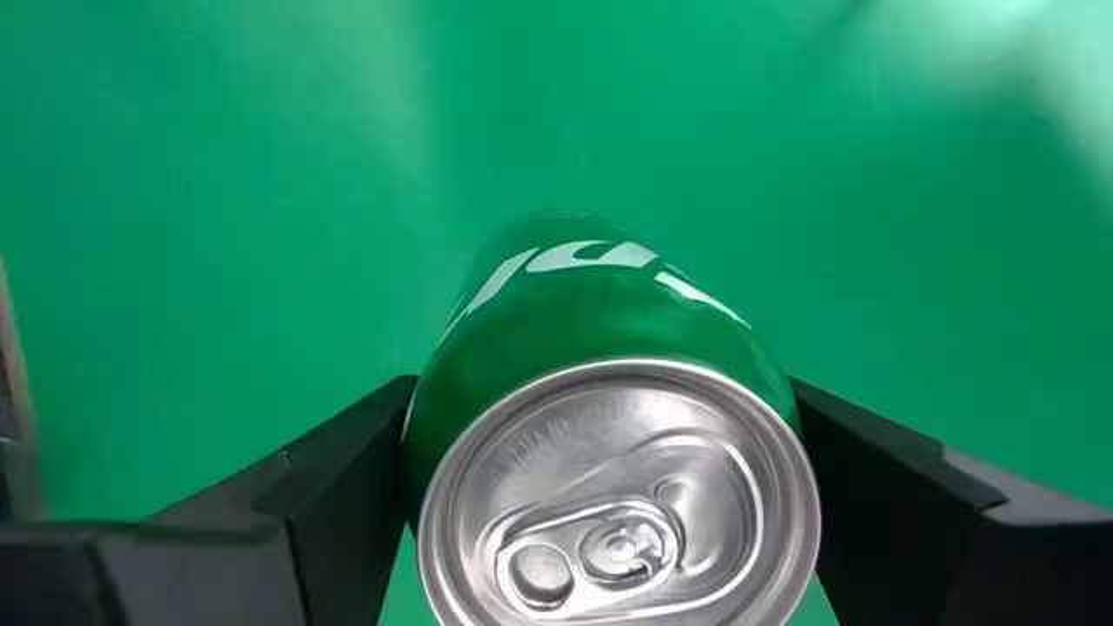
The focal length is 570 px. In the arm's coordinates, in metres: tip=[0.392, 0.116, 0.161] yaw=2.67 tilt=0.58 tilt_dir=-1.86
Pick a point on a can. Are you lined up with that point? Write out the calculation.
Can: at (609, 470)
Spot straight below the gripper: (607, 404)
Gap right in the picture ≈ 0.001 m
Gap up in the picture ≈ -0.010 m
Picture right, in the arm's axes = (cos(yaw), sin(yaw)) = (cos(2.67), sin(2.67)) = (-0.891, 0.454)
Picture up, in the arm's axes = (-sin(yaw), cos(yaw)) = (-0.454, -0.891)
Move = gap right * picture right + gap up * picture up = 0.001 * (-0.891, 0.454) + (-0.010) * (-0.454, -0.891) = (0.004, 0.009) m
Target = tip + move = (0.392, 0.116) + (0.004, 0.009) = (0.396, 0.125) m
Length of the move = sqrt(0.004^2 + 0.009^2) = 0.010 m
Lined up (within 0.02 m)? 0.010 < 0.02, so yes
